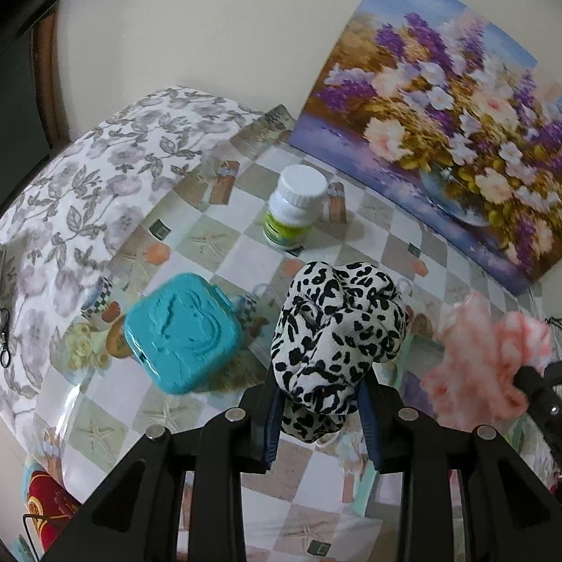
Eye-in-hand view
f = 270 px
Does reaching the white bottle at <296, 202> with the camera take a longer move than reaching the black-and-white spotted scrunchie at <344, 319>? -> Yes
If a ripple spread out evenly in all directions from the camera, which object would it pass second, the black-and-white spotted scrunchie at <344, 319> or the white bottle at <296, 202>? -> The white bottle
